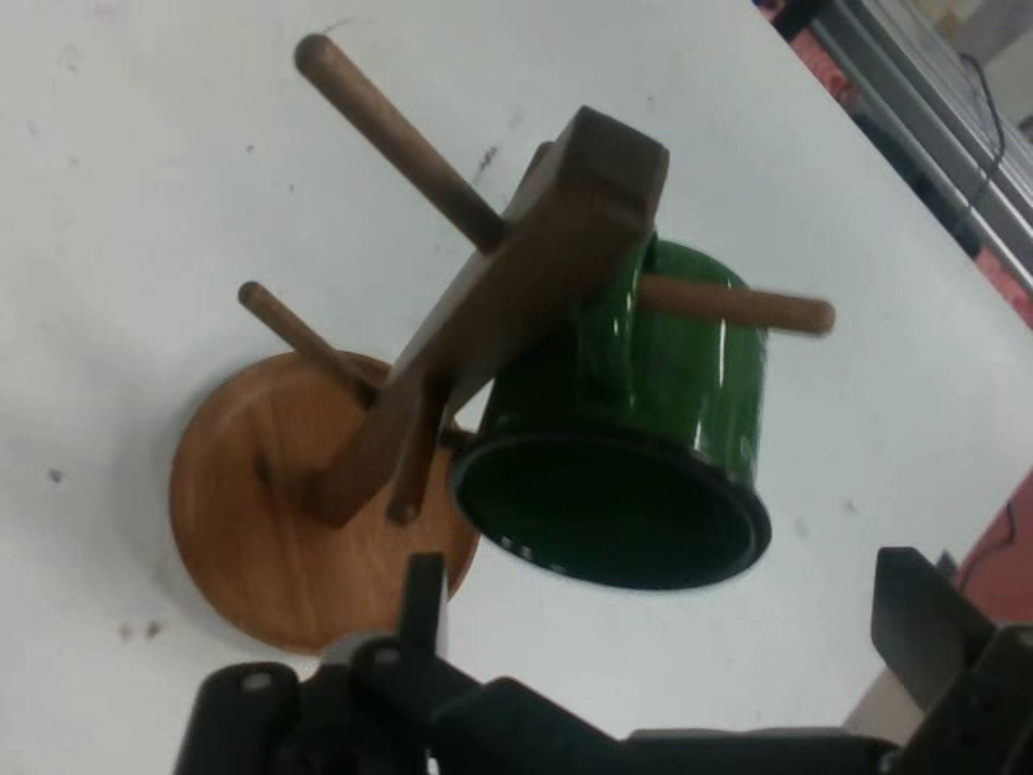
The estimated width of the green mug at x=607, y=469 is 6.9 centimetres.
